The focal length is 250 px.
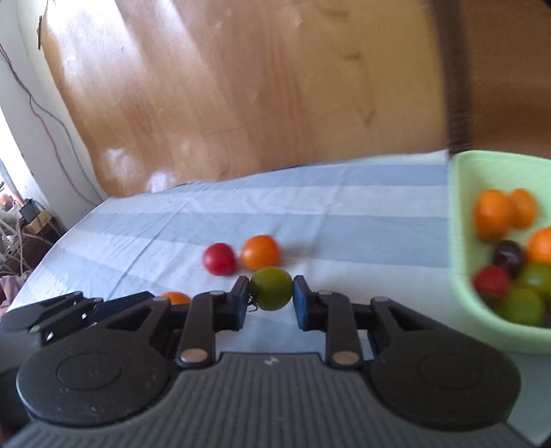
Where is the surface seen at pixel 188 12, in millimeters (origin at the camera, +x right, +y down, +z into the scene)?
(-113, -292, 260)

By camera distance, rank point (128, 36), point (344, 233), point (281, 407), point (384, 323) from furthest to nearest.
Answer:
point (128, 36) > point (344, 233) > point (384, 323) > point (281, 407)

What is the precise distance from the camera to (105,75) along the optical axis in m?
0.373

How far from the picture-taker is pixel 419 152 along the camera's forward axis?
0.288 meters

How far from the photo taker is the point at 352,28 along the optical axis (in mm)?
219

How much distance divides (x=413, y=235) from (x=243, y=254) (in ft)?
0.463

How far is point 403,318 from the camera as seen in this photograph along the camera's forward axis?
71 millimetres

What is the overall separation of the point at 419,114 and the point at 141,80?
43.7 centimetres

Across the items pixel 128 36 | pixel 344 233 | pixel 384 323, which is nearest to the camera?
pixel 384 323

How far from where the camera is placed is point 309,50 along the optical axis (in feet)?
0.843

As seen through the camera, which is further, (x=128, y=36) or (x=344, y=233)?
(x=128, y=36)

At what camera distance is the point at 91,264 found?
31.7 cm

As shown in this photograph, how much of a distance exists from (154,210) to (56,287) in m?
0.222

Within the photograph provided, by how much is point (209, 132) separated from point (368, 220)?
284mm

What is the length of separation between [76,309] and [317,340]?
16.6 centimetres

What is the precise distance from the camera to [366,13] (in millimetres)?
200

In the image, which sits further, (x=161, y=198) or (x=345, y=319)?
(x=161, y=198)

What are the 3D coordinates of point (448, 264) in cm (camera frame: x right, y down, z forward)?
(12.9, 3.2, 15.1)

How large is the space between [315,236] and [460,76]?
0.247 m

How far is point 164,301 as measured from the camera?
0.085 meters

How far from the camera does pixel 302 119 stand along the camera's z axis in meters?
0.323

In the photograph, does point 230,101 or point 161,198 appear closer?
point 230,101

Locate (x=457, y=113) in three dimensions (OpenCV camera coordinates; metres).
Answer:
(0.221, -0.126, 0.222)
